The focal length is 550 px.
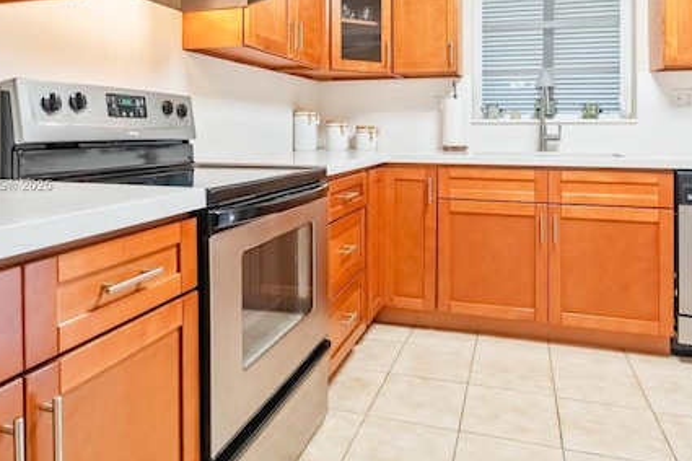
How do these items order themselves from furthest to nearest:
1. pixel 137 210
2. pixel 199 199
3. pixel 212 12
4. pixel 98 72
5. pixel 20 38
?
pixel 212 12 > pixel 98 72 > pixel 20 38 > pixel 199 199 > pixel 137 210

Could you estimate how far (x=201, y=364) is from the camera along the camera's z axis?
4.15 ft

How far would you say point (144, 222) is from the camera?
40.9 inches

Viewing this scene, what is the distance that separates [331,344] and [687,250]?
1631 millimetres

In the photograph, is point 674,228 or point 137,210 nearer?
point 137,210

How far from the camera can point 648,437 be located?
74.1 inches

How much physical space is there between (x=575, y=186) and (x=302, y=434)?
168 cm

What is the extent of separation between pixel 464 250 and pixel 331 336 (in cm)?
94

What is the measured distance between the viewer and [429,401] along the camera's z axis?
2.16m

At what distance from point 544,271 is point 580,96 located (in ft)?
3.83

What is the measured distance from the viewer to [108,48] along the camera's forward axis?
1830 millimetres

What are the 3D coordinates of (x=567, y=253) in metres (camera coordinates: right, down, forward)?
(1.06, 0.11, 2.64)

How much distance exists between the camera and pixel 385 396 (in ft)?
7.25

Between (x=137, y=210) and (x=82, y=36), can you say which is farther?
(x=82, y=36)

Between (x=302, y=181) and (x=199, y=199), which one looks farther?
(x=302, y=181)

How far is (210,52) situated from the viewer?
235cm

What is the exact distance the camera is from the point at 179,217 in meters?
1.17

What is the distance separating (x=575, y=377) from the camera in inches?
93.3

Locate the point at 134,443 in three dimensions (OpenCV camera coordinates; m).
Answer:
(-0.39, 0.39, 1.08)

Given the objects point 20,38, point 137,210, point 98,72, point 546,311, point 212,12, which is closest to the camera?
point 137,210

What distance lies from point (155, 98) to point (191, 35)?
39 centimetres

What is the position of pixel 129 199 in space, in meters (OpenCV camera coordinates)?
(-0.39, -0.06, 1.02)

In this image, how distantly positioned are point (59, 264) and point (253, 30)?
156 centimetres
